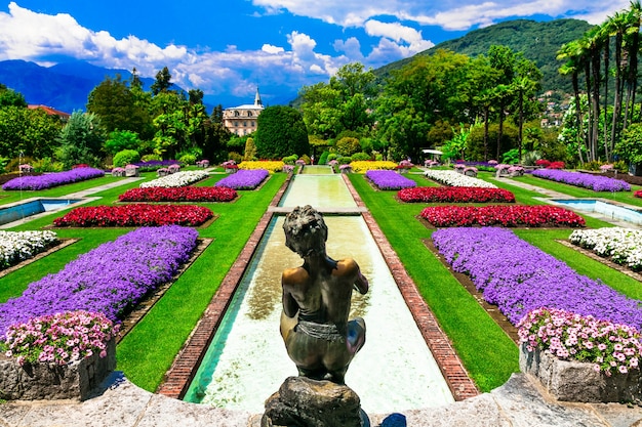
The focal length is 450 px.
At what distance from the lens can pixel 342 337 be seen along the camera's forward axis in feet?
12.4

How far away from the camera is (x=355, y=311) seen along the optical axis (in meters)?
8.56

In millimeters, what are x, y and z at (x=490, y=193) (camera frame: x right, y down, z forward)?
(7828, -946, 20641)

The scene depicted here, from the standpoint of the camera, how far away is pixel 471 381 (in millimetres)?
5957

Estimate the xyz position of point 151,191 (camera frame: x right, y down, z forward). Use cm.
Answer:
(-796, -101, 2098)

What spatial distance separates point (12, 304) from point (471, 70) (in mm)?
51898

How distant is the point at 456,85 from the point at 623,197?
3054 cm

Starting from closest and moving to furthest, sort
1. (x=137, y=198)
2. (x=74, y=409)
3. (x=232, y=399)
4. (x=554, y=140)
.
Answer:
(x=74, y=409)
(x=232, y=399)
(x=137, y=198)
(x=554, y=140)

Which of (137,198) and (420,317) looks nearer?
(420,317)

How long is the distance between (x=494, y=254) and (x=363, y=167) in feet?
84.8

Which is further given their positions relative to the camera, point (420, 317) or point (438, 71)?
point (438, 71)

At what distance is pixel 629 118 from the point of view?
41.5 m

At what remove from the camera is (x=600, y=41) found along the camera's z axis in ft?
111

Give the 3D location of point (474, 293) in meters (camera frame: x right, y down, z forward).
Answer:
(3.19, 1.67, 9.32)

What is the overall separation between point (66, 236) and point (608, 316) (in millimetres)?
14571

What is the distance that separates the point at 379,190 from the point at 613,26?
918 inches

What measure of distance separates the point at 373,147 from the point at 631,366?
170 ft

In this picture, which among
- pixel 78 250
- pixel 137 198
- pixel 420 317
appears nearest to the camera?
pixel 420 317

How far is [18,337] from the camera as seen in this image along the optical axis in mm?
4875

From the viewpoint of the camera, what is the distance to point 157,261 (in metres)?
10.3

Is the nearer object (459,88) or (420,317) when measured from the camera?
(420,317)

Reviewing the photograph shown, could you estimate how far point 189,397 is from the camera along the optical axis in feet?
19.3

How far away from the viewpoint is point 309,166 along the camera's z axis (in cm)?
4334
